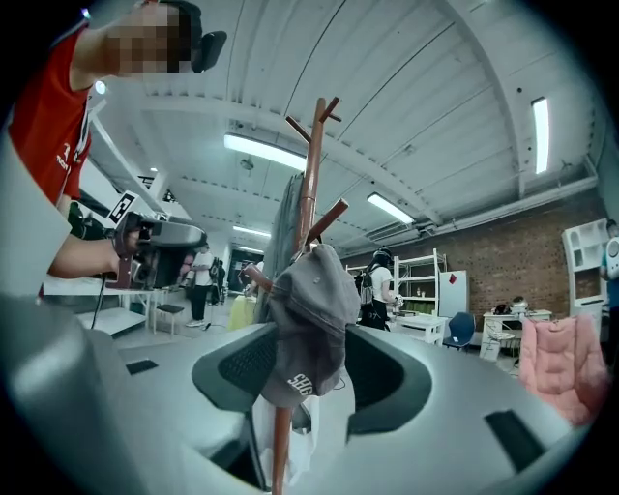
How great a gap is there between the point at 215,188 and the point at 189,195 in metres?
1.07

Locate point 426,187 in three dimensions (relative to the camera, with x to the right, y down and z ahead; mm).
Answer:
(2053, -1072, 2084)

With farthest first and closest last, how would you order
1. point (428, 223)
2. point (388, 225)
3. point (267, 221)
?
point (267, 221) → point (388, 225) → point (428, 223)

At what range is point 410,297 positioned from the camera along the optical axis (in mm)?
3003

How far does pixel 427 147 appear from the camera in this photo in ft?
4.56

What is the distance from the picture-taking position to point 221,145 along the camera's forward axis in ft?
5.72

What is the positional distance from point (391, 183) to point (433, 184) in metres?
0.82

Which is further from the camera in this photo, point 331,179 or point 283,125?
point 331,179

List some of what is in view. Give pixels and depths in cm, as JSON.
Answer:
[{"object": "wooden coat rack", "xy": [312, 184], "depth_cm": 28.9}]

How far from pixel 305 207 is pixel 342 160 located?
2116 millimetres

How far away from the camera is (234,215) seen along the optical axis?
154.31 inches

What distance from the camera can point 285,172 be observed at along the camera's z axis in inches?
91.26

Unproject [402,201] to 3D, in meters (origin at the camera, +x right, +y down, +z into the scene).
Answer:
(1.882, -0.934, 2.612)

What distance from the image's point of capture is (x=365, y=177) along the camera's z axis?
2205 mm

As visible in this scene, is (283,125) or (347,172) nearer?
(283,125)

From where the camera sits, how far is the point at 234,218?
4099 mm

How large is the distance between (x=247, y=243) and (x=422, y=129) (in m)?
5.02

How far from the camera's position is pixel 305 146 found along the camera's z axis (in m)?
1.78
